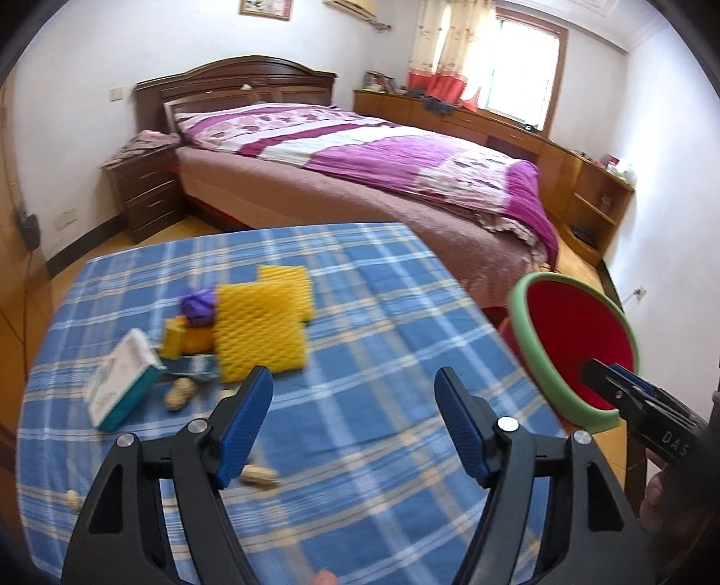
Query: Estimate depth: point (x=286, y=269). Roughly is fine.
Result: About 31 centimetres.
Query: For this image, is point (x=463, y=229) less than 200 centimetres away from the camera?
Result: Yes.
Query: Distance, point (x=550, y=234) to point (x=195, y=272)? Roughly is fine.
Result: About 83 centimetres.
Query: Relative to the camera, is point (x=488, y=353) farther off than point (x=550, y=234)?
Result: No.
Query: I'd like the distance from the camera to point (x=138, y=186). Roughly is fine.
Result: About 111 centimetres.
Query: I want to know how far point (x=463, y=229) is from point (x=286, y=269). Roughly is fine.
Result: About 57 centimetres.
